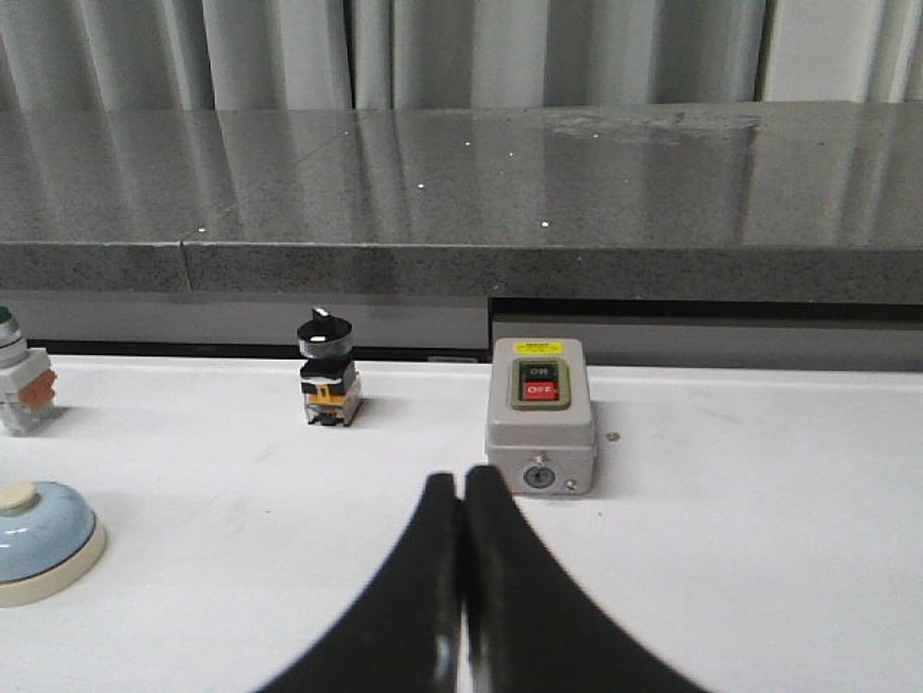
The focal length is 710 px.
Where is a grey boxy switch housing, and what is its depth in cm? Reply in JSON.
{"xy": [540, 446], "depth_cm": 37.9}
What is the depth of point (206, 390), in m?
0.52
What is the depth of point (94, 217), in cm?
58.1
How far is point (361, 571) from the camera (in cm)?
35.3
